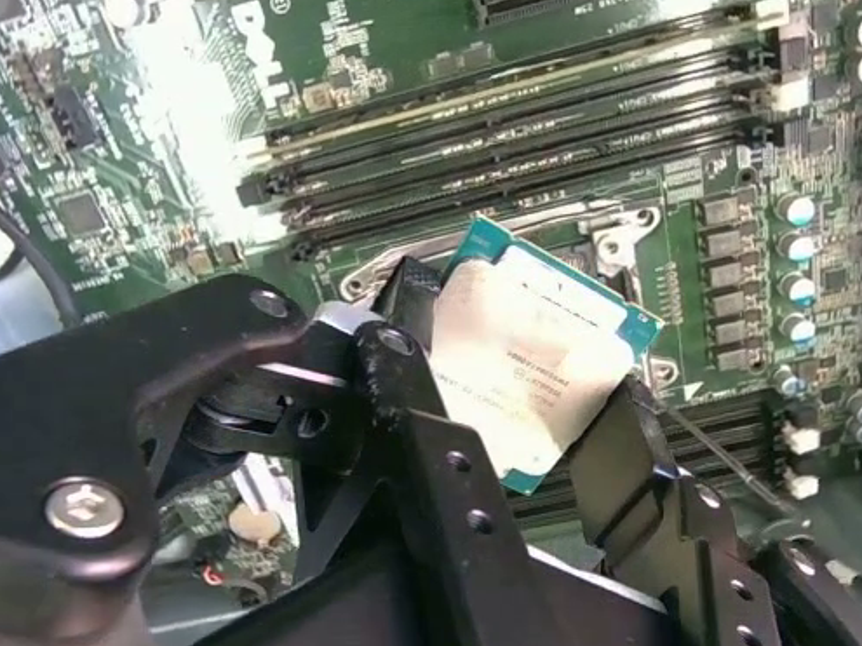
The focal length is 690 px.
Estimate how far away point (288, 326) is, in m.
0.104
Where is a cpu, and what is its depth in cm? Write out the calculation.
Pixel: (533, 371)
Opposite edges: (434, 313), (598, 412)
Apparent size = √((598 - 434)² + (412 - 313)²) = 192 px
Real size ≈ 4.2 cm
Distance = focal length · real size / apparent size = 690 · 4.2 / 192 = 15.1 cm
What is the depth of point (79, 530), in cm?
6.0
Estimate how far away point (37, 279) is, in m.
0.235
